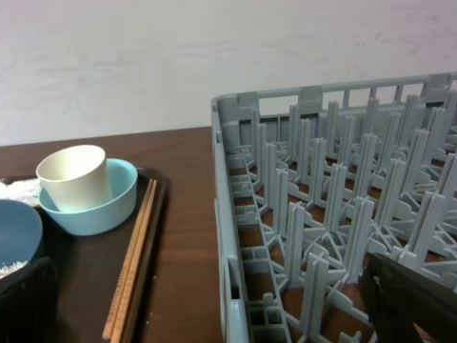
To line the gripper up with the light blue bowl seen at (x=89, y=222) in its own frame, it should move 5 inches to the left and 5 inches down.
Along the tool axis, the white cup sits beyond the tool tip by 10 inches.
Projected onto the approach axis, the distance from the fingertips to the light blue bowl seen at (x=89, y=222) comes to 9 inches.
